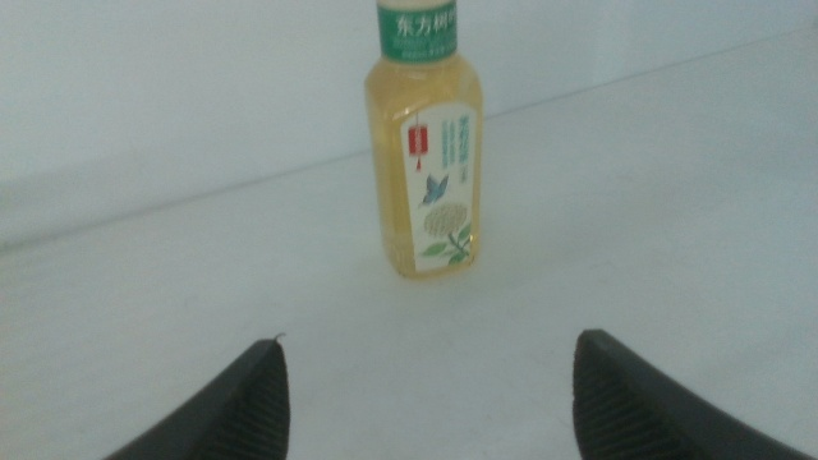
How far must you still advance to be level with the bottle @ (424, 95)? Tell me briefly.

The remaining forward travel before the fingers are even with the bottle @ (424, 95) is 20.6 cm.

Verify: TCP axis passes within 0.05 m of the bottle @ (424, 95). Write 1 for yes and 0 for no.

1

